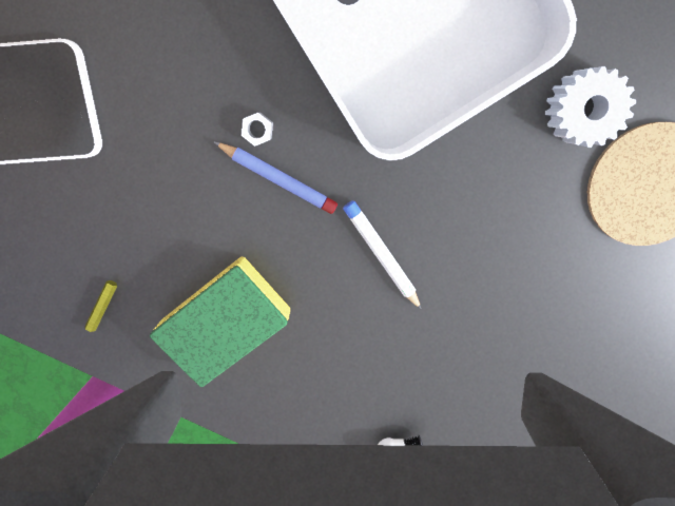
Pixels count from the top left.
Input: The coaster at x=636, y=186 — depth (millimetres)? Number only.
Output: 350
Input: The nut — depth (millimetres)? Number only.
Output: 335
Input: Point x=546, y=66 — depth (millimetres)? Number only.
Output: 295
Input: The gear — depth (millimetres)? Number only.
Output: 325
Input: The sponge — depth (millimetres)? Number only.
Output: 361
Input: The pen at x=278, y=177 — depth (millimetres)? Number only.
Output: 345
